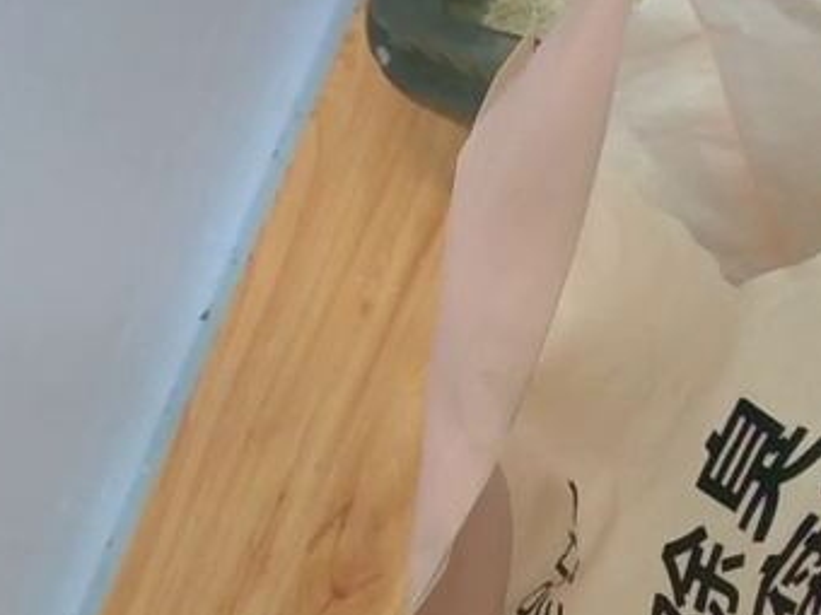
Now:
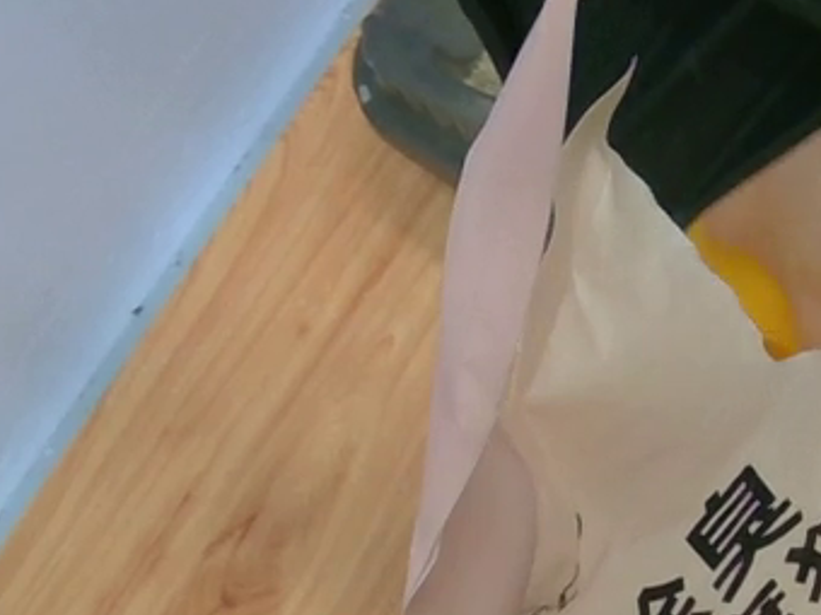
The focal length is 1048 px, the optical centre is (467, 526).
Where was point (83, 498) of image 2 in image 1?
[184, 511]
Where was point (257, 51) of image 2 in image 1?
[273, 31]
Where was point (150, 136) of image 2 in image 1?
[184, 140]
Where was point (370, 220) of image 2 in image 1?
[414, 182]
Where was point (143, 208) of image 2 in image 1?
[191, 213]
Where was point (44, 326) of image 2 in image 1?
[118, 349]
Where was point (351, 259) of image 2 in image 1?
[401, 226]
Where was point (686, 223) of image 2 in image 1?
moved
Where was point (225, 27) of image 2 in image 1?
[237, 13]
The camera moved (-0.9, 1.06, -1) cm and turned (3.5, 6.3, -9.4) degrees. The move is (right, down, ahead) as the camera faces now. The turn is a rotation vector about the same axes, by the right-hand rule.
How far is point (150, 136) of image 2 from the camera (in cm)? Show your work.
In image 1: (184, 140)
Lens distortion: small
Without the rotation = (184, 140) rotated by (-3.5, -6.3, 9.4) degrees = (128, 149)
Shift in x = 128 - 150 = -22 px
Pixels from centre = 128 - 467 = -339 px
Depth = (focal length * move right - pixels from centre * move ahead) / shift = (1048 * (-0.9) - (-339) * (-1)) / (-22) = (-943.2 - 339) / (-22) = -1282.2 / (-22) = 58.3 cm
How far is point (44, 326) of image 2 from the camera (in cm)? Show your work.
In image 1: (118, 349)
Lens distortion: small
Without the rotation = (118, 349) rotated by (-3.5, -6.3, 9.4) degrees = (20, 342)
Shift in x = 20 - 44 = -24 px
Pixels from centre = 20 - 467 = -447 px
Depth = (focal length * move right - pixels from centre * move ahead) / shift = (1048 * (-0.9) - (-447) * (-1)) / (-24) = (-943.2 - 447) / (-24) = -1390.2 / (-24) = 57.9 cm
